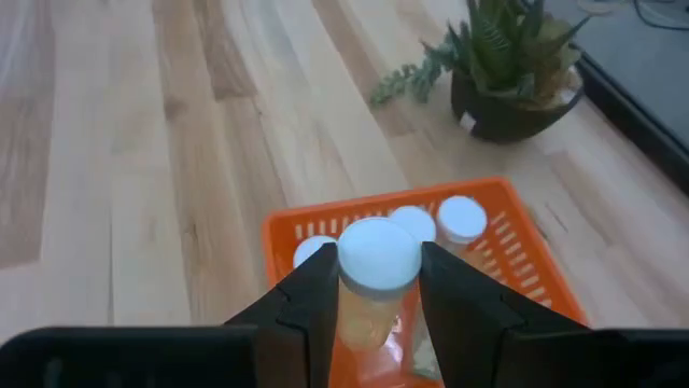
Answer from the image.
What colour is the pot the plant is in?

Black or very dark

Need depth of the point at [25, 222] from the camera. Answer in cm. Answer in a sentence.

The point at [25, 222] appears at a camera distance of 23.9 cm.

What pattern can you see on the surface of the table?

It has wood grain in strips of lighter and darker tones.

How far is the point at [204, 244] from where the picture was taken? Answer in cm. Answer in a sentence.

From where the picture was taken, the point at [204, 244] is about 24.1 cm away.

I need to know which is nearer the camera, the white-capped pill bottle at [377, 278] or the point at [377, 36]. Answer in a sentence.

Between the white-capped pill bottle at [377, 278] and the point at [377, 36], the one closer to the camera is the white-capped pill bottle at [377, 278].

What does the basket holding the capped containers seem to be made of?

It seems to be made of plastic.

